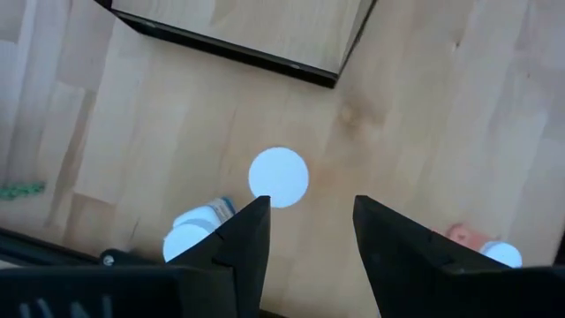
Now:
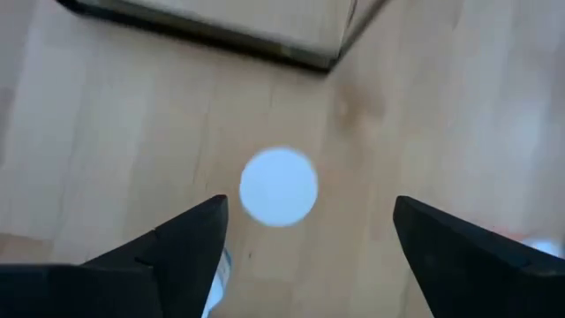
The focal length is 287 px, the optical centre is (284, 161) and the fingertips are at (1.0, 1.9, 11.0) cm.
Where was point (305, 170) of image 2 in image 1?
[299, 166]
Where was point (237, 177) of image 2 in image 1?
[252, 167]
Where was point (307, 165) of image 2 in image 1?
[303, 162]
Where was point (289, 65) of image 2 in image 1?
[300, 79]
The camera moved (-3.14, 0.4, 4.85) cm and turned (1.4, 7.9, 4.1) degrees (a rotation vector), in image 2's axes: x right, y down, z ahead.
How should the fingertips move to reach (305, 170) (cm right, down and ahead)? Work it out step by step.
Same point in image 1: (299, 166)
Lens distortion: small
With the camera's turn undone = (299, 166) rotated by (-1.4, -7.9, -4.1) degrees = (260, 173)
Parallax in x = 260 - 305 = -45 px
Pixels from centre = 260 - 284 = -24 px
Depth = (focal length * move right - pixels from centre * move ahead) / parallax = (287 * (-3.14) - (-24) * 4.85) / (-45) = (-901.18 - (-116.4)) / (-45) = -784.78 / (-45) = 17.4 cm
Right of the camera = (x - centre x) * depth / focal length = (305 - 284) * 17.4 / 287 = 1.3 cm
Down from the camera = (y - centre y) * depth / focal length = (170 - 161) * 17.4 / 287 = 0.5 cm
From the fingertips = (right, down, depth) - fingertips = (1.3, 0.5, 17.4) - (1.0, 1.9, 11.0) = (0.3, -1.4, 6.4) cm
Would the fingertips close on that exact spot? no
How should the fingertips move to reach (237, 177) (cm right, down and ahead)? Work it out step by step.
Same point in image 1: (252, 167)
Lens distortion: small
With the camera's turn undone = (252, 167) rotated by (-1.4, -7.9, -4.1) degrees = (212, 178)
Parallax in x = 212 - 237 = -25 px
Pixels from centre = 212 - 284 = -72 px
Depth = (focal length * move right - pixels from centre * move ahead) / parallax = (287 * (-3.14) - (-72) * 4.85) / (-25) = (-901.18 - (-349.2)) / (-25) = -551.98 / (-25) = 22.1 cm
Right of the camera = (x - centre x) * depth / focal length = (237 - 284) * 22.1 / 287 = -3.6 cm
Down from the camera = (y - centre y) * depth / focal length = (177 - 161) * 22.1 / 287 = 1.2 cm
From the fingertips = (right, down, depth) - fingertips = (-3.6, 1.2, 22.1) - (1.0, 1.9, 11.0) = (-4.6, -0.7, 11.1) cm
Would the fingertips close on that exact spot? no
